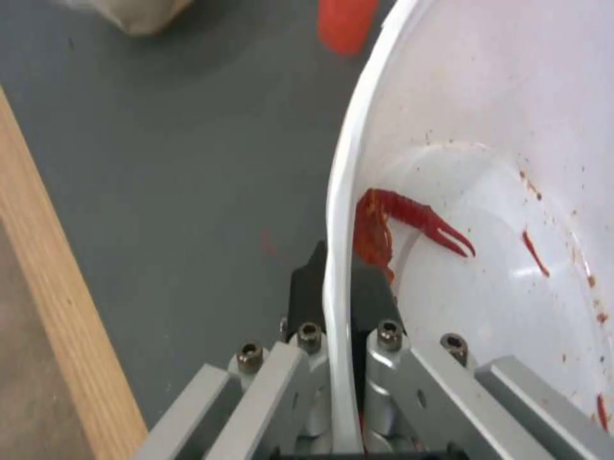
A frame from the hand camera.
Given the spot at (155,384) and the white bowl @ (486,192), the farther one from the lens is the spot at (155,384).
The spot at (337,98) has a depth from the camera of 320 millimetres.
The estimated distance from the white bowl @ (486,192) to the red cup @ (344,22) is 199 millimetres.
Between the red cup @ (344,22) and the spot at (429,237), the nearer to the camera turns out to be the spot at (429,237).
